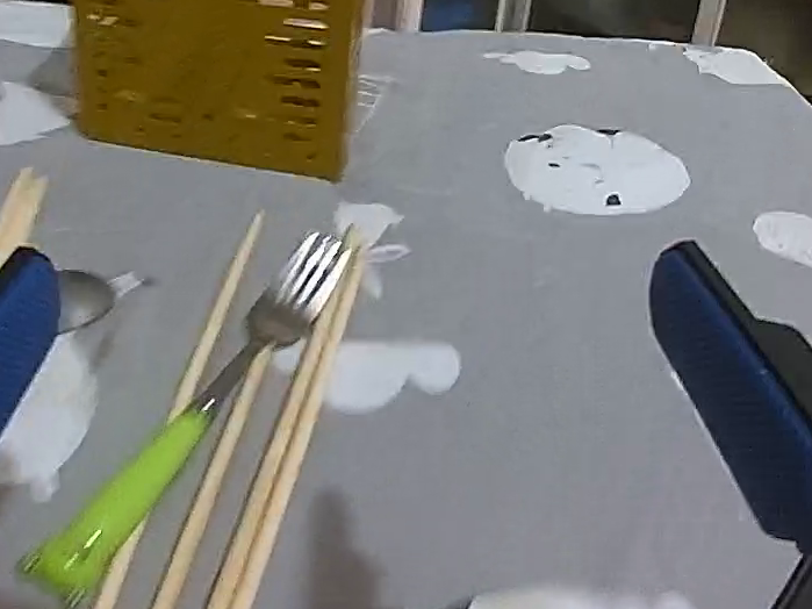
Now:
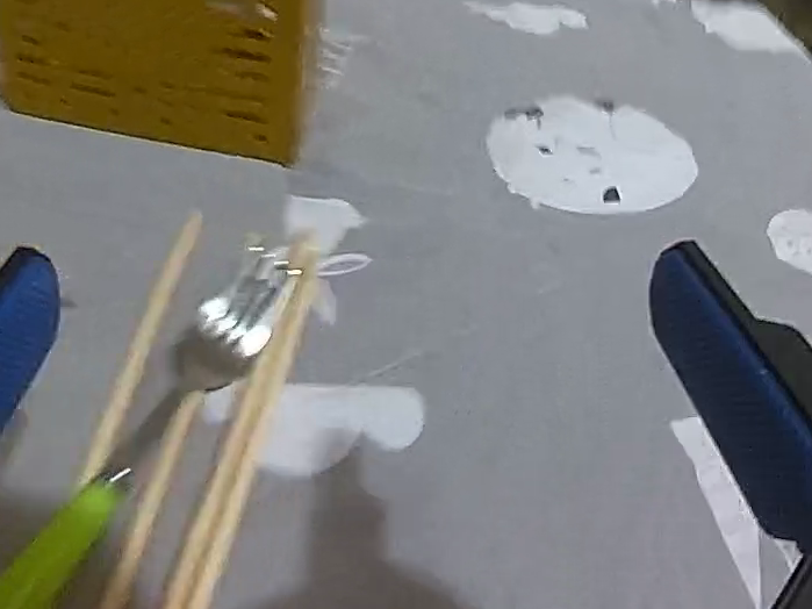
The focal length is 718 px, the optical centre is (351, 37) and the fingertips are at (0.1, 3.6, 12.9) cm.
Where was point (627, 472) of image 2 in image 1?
[640, 414]
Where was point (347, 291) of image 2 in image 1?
[390, 273]
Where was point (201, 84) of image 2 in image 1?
[260, 110]
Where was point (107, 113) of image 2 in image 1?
[174, 137]
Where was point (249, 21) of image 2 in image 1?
[301, 57]
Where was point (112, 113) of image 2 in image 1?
[179, 137]
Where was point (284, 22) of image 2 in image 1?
[332, 58]
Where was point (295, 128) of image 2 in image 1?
[340, 150]
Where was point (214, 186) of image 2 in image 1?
[270, 197]
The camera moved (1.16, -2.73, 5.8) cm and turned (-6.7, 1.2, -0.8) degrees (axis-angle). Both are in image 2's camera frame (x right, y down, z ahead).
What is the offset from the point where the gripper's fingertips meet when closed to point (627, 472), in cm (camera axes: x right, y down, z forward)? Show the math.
Same point in image 1: (640, 414)
Lens distortion: too large to triangulate
Depth: about 19.2 cm
Right of the camera: about 9.1 cm
Down from the camera: about 14.3 cm
From the fingertips = (right, down, depth) - fingertips = (9.1, 14.3, 19.2) - (0.1, 3.6, 12.9) = (9.0, 10.7, 6.3) cm
Between the fingers? no
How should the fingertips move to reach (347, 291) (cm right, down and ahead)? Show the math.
Same point in image 1: (390, 273)
Lens distortion: small
Without the rotation = (390, 273) rotated by (6.7, -1.2, 0.8) degrees = (371, 183)
Disparity in y = 183 - 291 = -108 px
Pixels from centre = 183 - 37 = 146 px
Depth = (focal length * move down - pixels from centre * move ahead) / disparity = (718 * (-2.73) - 146 * 5.8) / (-108) = (-1960.14 - 846.8) / (-108) = -2806.94 / (-108) = 26.0 cm
Right of the camera: about -0.2 cm
Down from the camera: about 9.6 cm
From the fingertips = (right, down, depth) - fingertips = (-0.2, 9.6, 26.0) - (0.1, 3.6, 12.9) = (-0.3, 6.0, 13.1) cm
Between the fingers? no
